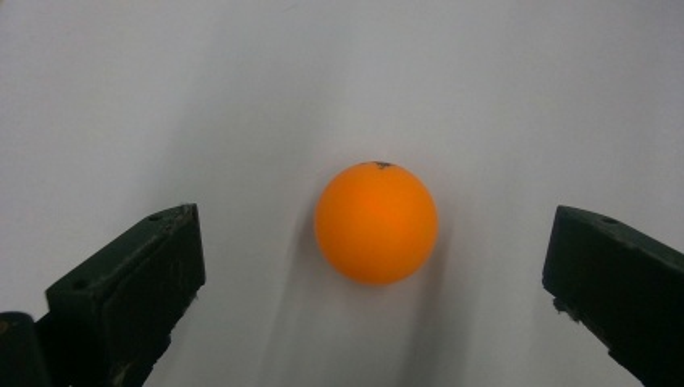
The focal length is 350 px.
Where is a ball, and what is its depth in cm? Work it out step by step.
Location: (375, 223)
Endpoints: (315, 223), (437, 223)
Size in pixels = 437 - 315 = 122 px
Physical size: about 3.9 cm
Depth = focal length * physical size / size in pixels = 350 * 3.9 / 122 = 11.2 cm
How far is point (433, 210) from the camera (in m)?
0.113
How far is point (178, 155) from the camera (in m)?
0.162
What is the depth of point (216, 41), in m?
0.175
